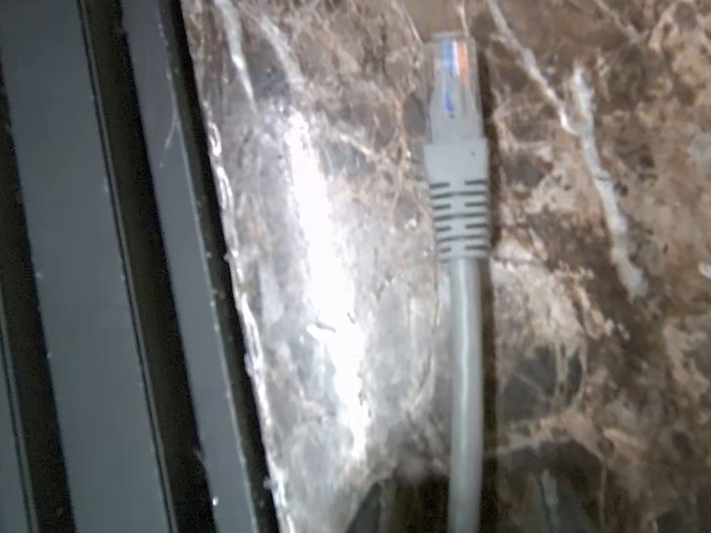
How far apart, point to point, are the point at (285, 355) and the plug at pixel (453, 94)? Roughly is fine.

About 6 cm.

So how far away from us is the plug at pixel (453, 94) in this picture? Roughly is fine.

Somewhere near 9 cm.

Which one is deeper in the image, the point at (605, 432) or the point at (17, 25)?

Farther: the point at (17, 25)

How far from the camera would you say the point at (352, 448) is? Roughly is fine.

About 11 cm from the camera.

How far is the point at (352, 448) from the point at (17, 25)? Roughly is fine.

They're about 12 cm apart.

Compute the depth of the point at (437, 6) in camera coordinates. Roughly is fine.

10 cm, roughly.

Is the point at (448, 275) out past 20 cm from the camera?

no

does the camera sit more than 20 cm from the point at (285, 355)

no

